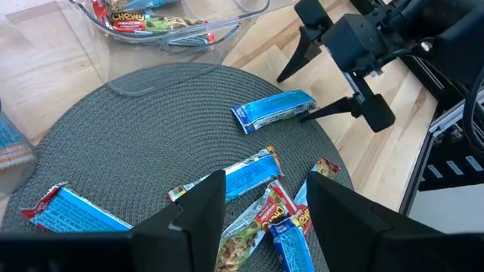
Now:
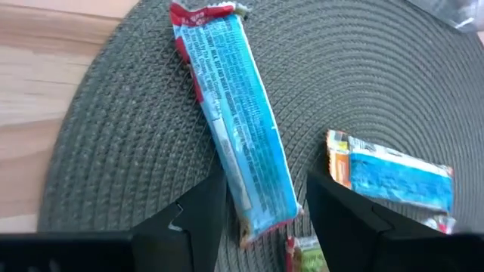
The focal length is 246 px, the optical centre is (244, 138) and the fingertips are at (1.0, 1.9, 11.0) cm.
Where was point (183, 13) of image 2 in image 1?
[31, 211]
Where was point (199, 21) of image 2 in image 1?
[43, 207]
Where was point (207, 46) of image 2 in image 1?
[55, 217]
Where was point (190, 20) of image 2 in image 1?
[37, 210]
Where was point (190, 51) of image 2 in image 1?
[47, 225]
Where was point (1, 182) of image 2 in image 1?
out of view
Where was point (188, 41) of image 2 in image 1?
[43, 222]
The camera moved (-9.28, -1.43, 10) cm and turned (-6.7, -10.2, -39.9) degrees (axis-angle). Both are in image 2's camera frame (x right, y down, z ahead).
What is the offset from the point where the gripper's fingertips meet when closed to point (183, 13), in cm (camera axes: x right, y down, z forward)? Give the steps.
Match in image 1: (31, 211)
Lens distortion: small
With the camera's turn undone = (31, 211) rotated by (6.7, 10.2, 39.9) degrees = (106, 55)
Shift in x = 106 - 183 = -77 px
Pixels from centre = 106 - 244 = -138 px
Depth = (focal length * move right - pixels from centre * move ahead) / shift = (246 * (-9.28) - (-138) * 10) / (-77) = (-2282.88 - (-1380)) / (-77) = -902.88 / (-77) = 11.7 cm
Right of the camera = (x - centre x) * depth / focal length = (183 - 244) * 11.7 / 246 = -2.9 cm
Down from the camera = (y - centre y) * depth / focal length = (13 - 138) * 11.7 / 246 = -5.9 cm
Offset = (right, down, depth) - fingertips = (-2.9, -5.9, 11.7) - (1.0, 1.9, 11.0) = (-3.9, -7.8, 0.7) cm
Would the fingertips close on that exact spot? no
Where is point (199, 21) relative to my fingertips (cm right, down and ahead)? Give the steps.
Match in image 1: (43, 207)
Lens distortion: small
With the camera's turn undone = (43, 207) rotated by (6.7, 10.2, 39.9) degrees = (115, 59)
Shift in x = 115 - 199 = -84 px
Pixels from centre = 115 - 244 = -129 px
Depth = (focal length * move right - pixels from centre * move ahead) / shift = (246 * (-9.28) - (-129) * 10) / (-84) = (-2282.88 - (-1290)) / (-84) = -992.88 / (-84) = 11.8 cm
Right of the camera = (x - centre x) * depth / focal length = (199 - 244) * 11.8 / 246 = -2.2 cm
Down from the camera = (y - centre y) * depth / focal length = (21 - 138) * 11.8 / 246 = -5.6 cm
Offset = (right, down, depth) - fingertips = (-2.2, -5.6, 11.8) - (1.0, 1.9, 11.0) = (-3.2, -7.5, 0.8) cm
Would the fingertips close on that exact spot? no
